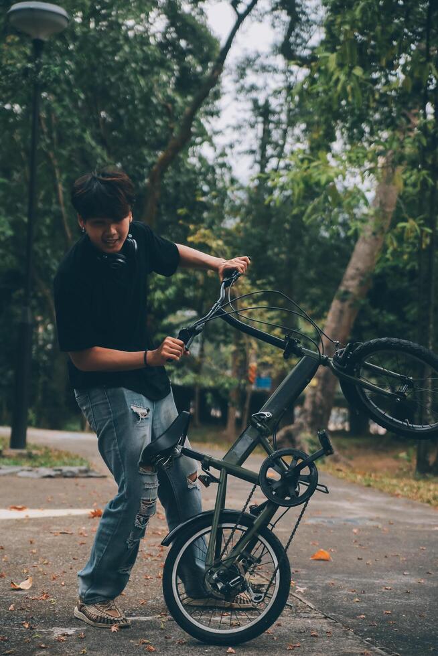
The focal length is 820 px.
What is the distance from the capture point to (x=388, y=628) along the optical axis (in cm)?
383

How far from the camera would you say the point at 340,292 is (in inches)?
611

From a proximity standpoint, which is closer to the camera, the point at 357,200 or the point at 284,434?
the point at 357,200

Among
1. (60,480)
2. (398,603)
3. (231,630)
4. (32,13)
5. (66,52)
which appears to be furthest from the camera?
(66,52)

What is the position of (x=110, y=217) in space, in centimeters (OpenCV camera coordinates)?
(-47, -48, 357)

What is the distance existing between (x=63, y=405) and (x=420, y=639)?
2211 centimetres

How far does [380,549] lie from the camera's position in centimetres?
595

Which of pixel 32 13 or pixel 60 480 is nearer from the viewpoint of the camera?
pixel 60 480

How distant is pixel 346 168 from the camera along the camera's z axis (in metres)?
11.2

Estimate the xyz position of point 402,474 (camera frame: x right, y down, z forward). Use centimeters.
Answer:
(329, 262, 1466)

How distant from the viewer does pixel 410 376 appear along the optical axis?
3.72 metres

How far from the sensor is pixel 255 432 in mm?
3723

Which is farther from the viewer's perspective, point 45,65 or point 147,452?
point 45,65

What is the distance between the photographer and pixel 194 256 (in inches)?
162

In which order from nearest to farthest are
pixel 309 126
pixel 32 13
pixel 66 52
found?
pixel 32 13, pixel 66 52, pixel 309 126

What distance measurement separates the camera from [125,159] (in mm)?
20047

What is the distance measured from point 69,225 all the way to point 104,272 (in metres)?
17.9

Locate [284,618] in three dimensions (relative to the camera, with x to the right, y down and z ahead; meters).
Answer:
(0.32, 1.40, 3.96)

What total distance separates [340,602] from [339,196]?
611 cm

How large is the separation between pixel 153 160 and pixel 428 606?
16.7m

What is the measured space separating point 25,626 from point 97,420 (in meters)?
0.97

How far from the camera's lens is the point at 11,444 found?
37.1ft

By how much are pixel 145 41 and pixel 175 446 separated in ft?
51.4
